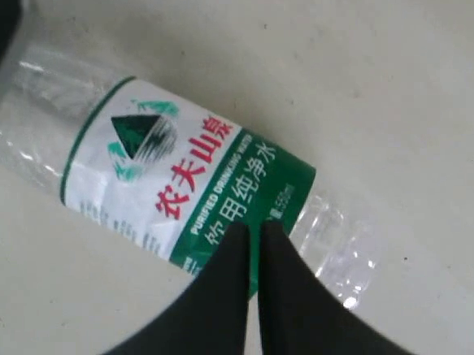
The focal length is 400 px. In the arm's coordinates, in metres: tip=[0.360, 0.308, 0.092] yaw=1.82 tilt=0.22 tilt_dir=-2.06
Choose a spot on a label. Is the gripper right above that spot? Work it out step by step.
Label: at (161, 170)
Where the gripper would land: (271, 199)
Offset right in the picture ≈ -0.046 m
Offset up in the picture ≈ 0.011 m
Picture right, in the arm's axes = (cos(yaw), sin(yaw)) = (cos(1.82), sin(1.82)) = (-0.247, 0.969)
Picture up, in the arm's axes = (-sin(yaw), cos(yaw)) = (-0.969, -0.247)
Move = offset right × picture right + offset up × picture up = -0.046 × (-0.247, 0.969) + 0.011 × (-0.969, -0.247) = (0.001, -0.047) m
New position = tip + move = (0.360, 0.308) + (0.001, -0.047) = (0.361, 0.261) m
Length of the move = √(0.001² + (-0.047)²) = 0.047 m
Lined up (within 0.02 m)? 0.047 ≥ 0.02, so no
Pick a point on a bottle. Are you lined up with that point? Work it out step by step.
Bottle: at (334, 255)
Where the gripper would land: (271, 199)
Offset right in the picture ≈ 0.029 m
Offset up in the picture ≈ -0.043 m
Picture right, in the arm's axes = (cos(yaw), sin(yaw)) = (cos(1.82), sin(1.82)) = (-0.247, 0.969)
Picture up, in the arm's axes = (-sin(yaw), cos(yaw)) = (-0.969, -0.247)
Move = offset right × picture right + offset up × picture up = 0.029 × (-0.247, 0.969) + (-0.043) × (-0.969, -0.247) = (0.035, 0.039) m
New position = tip + move = (0.360, 0.308) + (0.035, 0.039) = (0.395, 0.347) m
Length of the move = √(0.035² + 0.039²) = 0.052 m
Lined up (within 0.02 m)? 0.052 ≥ 0.02, so no
